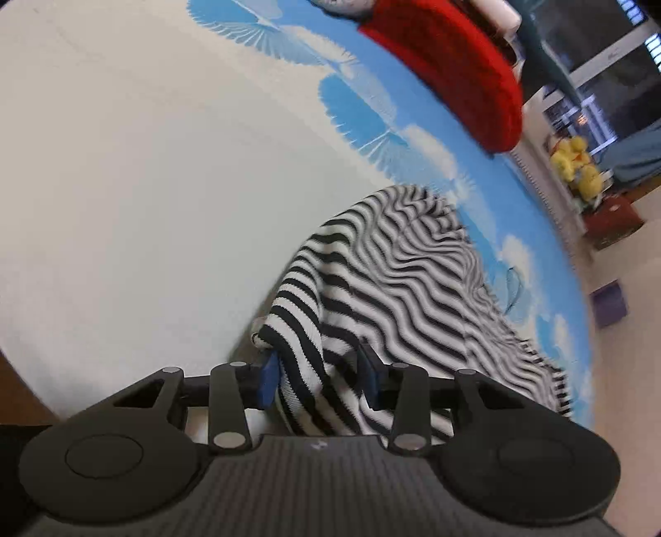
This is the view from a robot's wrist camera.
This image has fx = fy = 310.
### Looking at this photo, what's the depth of point (x=344, y=84)?
~0.422 m.

### From this vantage point, how far off is point (x=92, y=127)?
~0.166 m.

### Please report the distance between the lens and point (x=468, y=193).
~0.535 m.

### What's farther from the viewpoint: point (x=360, y=197) or point (x=378, y=55)?
Point (x=378, y=55).

### Any idea how far point (x=448, y=41) is from point (x=257, y=227)?
~0.764 m.

### what is distance of point (x=257, y=227) to the camera
~0.225 m.

### From this vantage point, how far off is point (x=448, y=41)?
~0.570 m.

